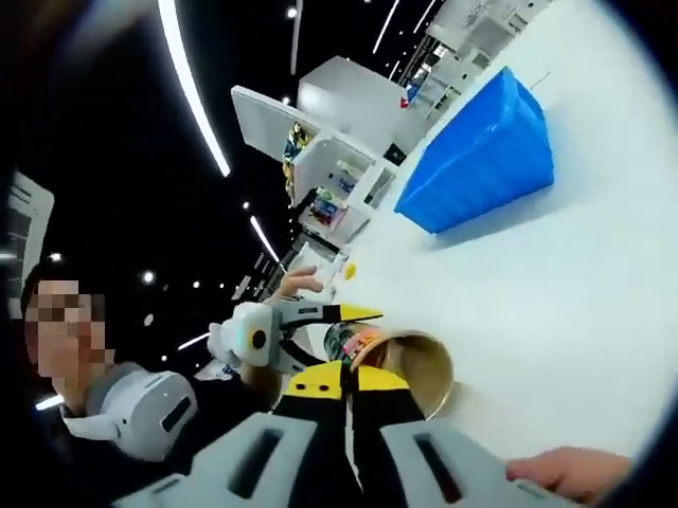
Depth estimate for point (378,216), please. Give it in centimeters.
approx. 98.5 centimeters
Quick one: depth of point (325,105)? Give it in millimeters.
approx. 2697 millimeters
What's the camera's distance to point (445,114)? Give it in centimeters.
approx. 84.8 centimeters
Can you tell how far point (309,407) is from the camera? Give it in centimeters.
approx. 6.3 centimeters
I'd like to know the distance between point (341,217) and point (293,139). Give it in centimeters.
approx. 58.7 centimeters
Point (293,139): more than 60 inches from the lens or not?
no
